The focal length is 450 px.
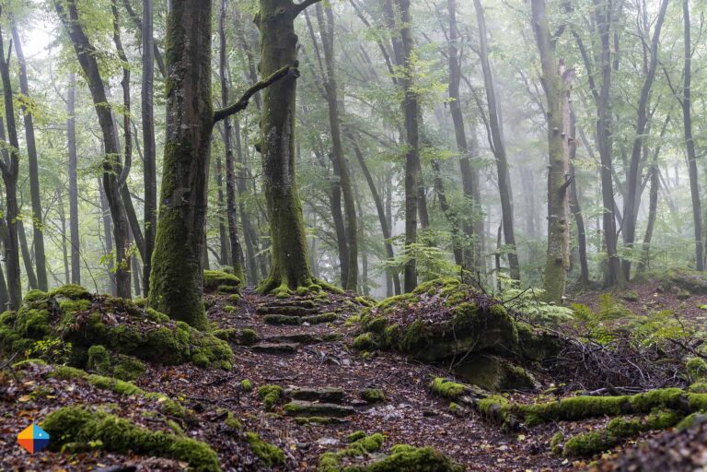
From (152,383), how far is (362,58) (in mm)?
20174

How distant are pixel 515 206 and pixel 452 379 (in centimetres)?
3248

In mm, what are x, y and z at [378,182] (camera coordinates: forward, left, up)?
(25984, -1449, 3030)

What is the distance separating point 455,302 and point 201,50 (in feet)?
17.4

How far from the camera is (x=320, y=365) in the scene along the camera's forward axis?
685 centimetres

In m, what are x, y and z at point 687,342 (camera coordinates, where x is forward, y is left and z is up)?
(6.09, -4.47, -1.43)

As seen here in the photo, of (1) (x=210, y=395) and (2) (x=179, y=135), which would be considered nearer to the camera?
(1) (x=210, y=395)

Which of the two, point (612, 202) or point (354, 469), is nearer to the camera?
point (354, 469)

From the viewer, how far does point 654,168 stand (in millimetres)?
20547

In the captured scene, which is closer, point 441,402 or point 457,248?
point 441,402

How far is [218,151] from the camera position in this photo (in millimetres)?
17141

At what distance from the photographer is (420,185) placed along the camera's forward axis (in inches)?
602

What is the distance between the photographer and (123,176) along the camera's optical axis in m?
9.73

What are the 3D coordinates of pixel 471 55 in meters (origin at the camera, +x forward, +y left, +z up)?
(27.25, -7.10, 10.80)

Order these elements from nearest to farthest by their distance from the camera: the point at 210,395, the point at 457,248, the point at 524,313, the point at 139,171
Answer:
1. the point at 210,395
2. the point at 524,313
3. the point at 457,248
4. the point at 139,171

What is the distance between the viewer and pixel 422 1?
20.1m

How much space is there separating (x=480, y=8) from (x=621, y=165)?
11.3 m

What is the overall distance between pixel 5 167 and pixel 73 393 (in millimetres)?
8969

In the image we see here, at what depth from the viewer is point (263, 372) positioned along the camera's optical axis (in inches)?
246

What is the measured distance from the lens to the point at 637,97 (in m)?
19.0

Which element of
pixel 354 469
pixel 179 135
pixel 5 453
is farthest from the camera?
pixel 179 135

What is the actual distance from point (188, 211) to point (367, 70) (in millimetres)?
17895

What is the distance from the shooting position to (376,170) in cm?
2320
